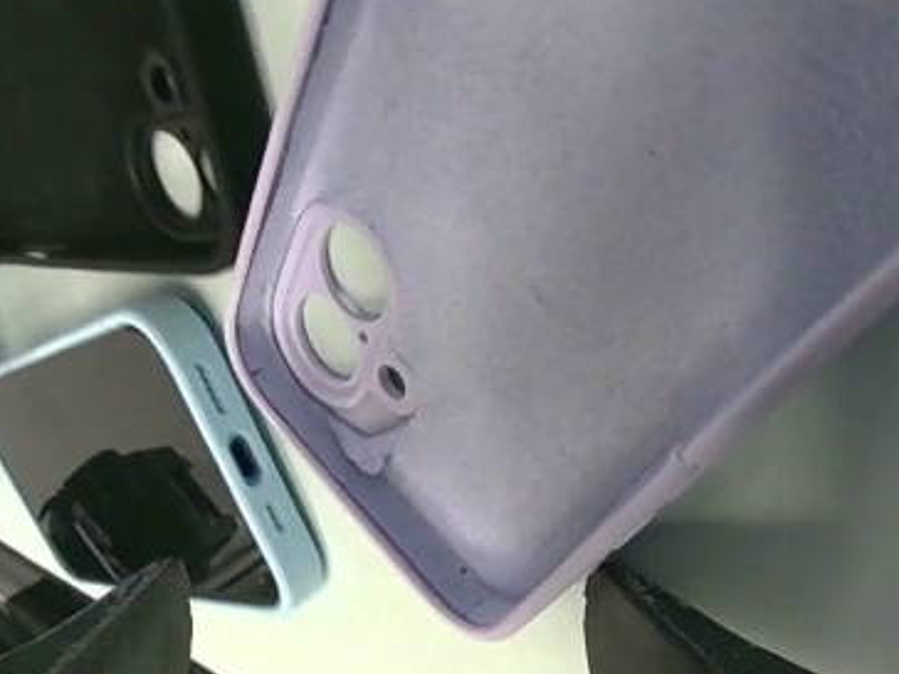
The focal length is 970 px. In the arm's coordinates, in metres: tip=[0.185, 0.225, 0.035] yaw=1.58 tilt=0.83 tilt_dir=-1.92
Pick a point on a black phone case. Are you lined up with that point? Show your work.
Black phone case: pixel (50, 20)
Where the gripper would land, going straight down: (465, 532)
Error right in the image ~ -0.107 m
Error up in the image ~ 0.065 m
Image right, in the arm's axes = (cos(yaw), sin(yaw)) = (cos(1.58), sin(1.58)) = (-0.009, 1.000)
Image up, in the arm's axes = (-sin(yaw), cos(yaw)) = (-1.000, -0.009)
Move = error right * image right + error up * image up = -0.107 * (-0.009, 1.000) + 0.065 * (-1.000, -0.009) = (-0.064, -0.108) m
Goal = tip + move = (0.185, 0.225) + (-0.064, -0.108) = (0.121, 0.117) m
Distance to move = sqrt((-0.064)**2 + (-0.108)**2) = 0.126 m
Lined up (within 0.02 m)? 0.126 >= 0.02, so no
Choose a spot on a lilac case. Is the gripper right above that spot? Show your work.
Lilac case: pixel (648, 132)
Where the gripper would land, going straight down: (465, 532)
Error right in the image ~ 0.023 m
Error up in the image ~ 0.070 m
Image right, in the arm's axes = (cos(yaw), sin(yaw)) = (cos(1.58), sin(1.58)) = (-0.009, 1.000)
Image up, in the arm's axes = (-sin(yaw), cos(yaw)) = (-1.000, -0.009)
Move = error right * image right + error up * image up = 0.023 * (-0.009, 1.000) + 0.070 * (-1.000, -0.009) = (-0.070, 0.022) m
Goal = tip + move = (0.185, 0.225) + (-0.070, 0.022) = (0.115, 0.247) m
Distance to move = sqrt((-0.070)**2 + 0.022**2) = 0.073 m
Lined up (within 0.02 m)? 0.073 >= 0.02, so no
